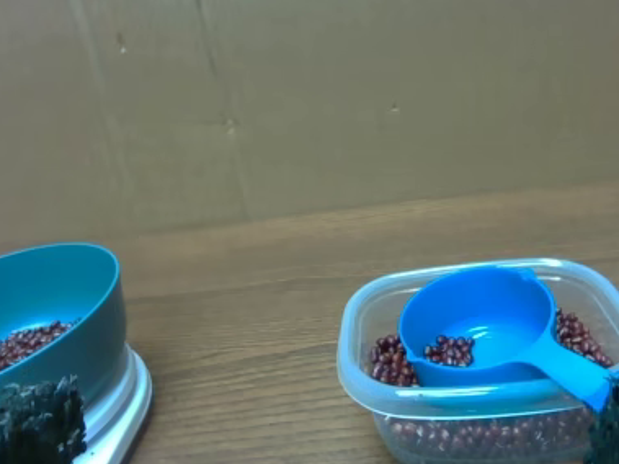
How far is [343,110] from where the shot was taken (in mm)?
588

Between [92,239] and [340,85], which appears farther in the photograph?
[92,239]

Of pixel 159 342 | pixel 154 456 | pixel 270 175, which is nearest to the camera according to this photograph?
pixel 154 456

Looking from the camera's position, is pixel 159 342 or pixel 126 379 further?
pixel 159 342

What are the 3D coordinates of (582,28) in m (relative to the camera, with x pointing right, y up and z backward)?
(0.281, 0.210, -0.520)

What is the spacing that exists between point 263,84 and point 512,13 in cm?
27.2

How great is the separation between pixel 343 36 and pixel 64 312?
1.231ft

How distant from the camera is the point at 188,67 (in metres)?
0.590

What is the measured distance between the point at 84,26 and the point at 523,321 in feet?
1.766

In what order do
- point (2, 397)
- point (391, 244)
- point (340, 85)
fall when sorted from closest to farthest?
point (2, 397), point (391, 244), point (340, 85)

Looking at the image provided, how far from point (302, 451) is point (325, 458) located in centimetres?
1.5

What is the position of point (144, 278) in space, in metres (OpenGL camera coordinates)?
(-0.172, -0.048, -0.572)

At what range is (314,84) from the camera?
1.904ft

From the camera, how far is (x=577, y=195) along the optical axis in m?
0.565

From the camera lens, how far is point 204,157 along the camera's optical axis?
63.3 centimetres

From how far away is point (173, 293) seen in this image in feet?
1.739

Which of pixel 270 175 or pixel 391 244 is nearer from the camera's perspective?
pixel 391 244

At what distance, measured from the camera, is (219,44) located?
0.575 meters

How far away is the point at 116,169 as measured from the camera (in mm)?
654

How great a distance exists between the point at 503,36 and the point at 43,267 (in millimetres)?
479

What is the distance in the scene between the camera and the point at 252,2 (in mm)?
551

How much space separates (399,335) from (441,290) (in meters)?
0.045

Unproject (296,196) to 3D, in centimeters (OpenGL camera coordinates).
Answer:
(-1.5, 4.3, -64.1)
